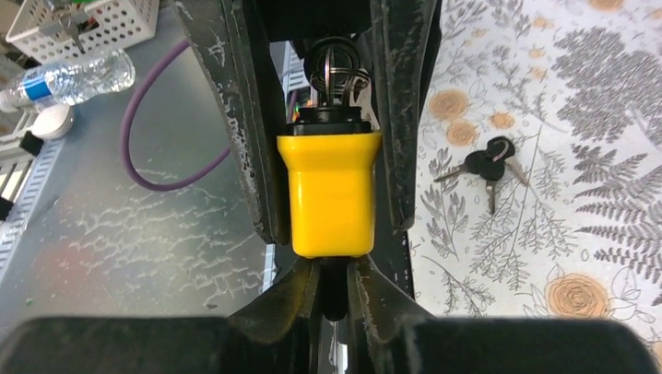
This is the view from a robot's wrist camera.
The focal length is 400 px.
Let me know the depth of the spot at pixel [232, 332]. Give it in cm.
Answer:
Roughly 3 centimetres from the viewpoint.
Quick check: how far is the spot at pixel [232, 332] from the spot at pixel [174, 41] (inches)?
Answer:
About 27 inches apart.
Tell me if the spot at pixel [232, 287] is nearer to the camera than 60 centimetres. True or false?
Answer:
true
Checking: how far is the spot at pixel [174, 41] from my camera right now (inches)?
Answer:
25 inches.
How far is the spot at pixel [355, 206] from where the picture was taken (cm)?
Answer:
The depth is 10 centimetres.
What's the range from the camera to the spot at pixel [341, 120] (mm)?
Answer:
Close to 111 millimetres.
